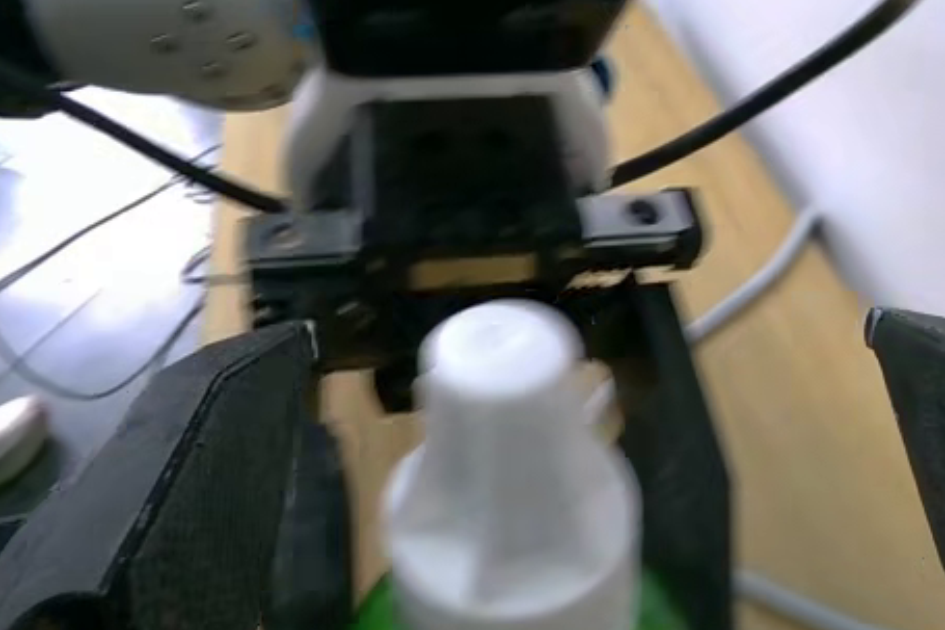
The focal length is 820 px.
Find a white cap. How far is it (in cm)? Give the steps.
Pixel: (514, 508)
Opposite edges: (385, 509), (638, 509)
Apparent span = 638 - 385 = 253 px
Actual span: about 2.8 cm
Depth = focal length * actual span / apparent span = 820 * 2.8 / 253 = 9.1 cm
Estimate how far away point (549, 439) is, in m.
0.081
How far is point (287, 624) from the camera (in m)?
0.102
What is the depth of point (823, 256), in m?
0.395
